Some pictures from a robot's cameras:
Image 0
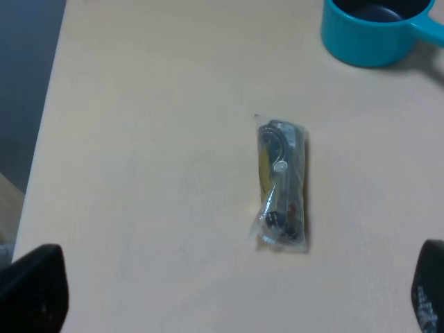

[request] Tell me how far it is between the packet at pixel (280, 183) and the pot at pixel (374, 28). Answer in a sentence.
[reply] A string stretched from the packet at pixel (280, 183) to the pot at pixel (374, 28) would measure 20.7 cm.
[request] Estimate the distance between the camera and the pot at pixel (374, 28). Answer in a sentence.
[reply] The estimated depth of the pot at pixel (374, 28) from the camera is 44.5 cm.
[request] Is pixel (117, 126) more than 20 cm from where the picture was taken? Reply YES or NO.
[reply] YES
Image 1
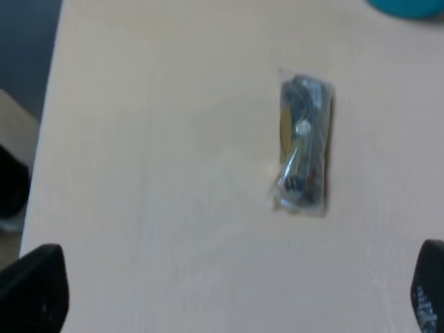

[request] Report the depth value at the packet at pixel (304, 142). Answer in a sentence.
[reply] The packet at pixel (304, 142) is at a depth of 34.6 cm.
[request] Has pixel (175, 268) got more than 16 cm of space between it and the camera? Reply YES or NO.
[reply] YES
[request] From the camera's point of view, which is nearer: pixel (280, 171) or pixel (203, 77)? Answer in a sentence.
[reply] Comparing pixel (280, 171) with pixel (203, 77), the nearer to the camera is pixel (280, 171).
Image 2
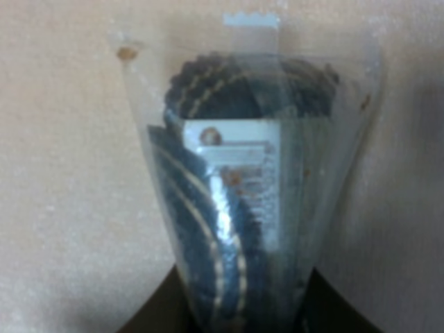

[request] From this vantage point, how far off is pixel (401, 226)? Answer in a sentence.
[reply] In camera coordinates, pixel (401, 226) has a depth of 9.7 cm.
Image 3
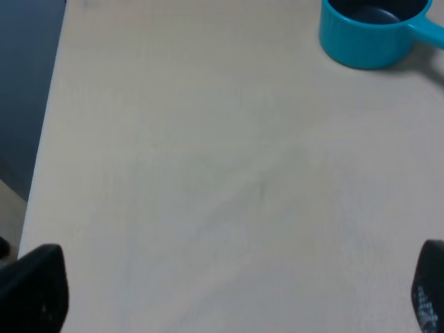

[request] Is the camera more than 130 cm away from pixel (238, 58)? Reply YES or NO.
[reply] NO
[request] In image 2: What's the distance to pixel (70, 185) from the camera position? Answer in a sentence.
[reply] Pixel (70, 185) has a depth from the camera of 9.6 cm.
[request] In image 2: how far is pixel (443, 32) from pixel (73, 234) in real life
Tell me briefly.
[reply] Straight-line distance, pixel (73, 234) to pixel (443, 32): 9.3 cm.
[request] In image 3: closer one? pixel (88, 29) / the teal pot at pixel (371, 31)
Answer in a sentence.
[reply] Weighing pixel (88, 29) against the teal pot at pixel (371, 31) for camera distance, the nearer is the teal pot at pixel (371, 31).
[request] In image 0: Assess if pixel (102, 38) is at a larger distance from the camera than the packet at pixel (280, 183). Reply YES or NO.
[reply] YES
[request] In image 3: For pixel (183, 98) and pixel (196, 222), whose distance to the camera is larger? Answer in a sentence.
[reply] Ranking pixel (183, 98) and pixel (196, 222) by depth, the farther comes out as pixel (183, 98).
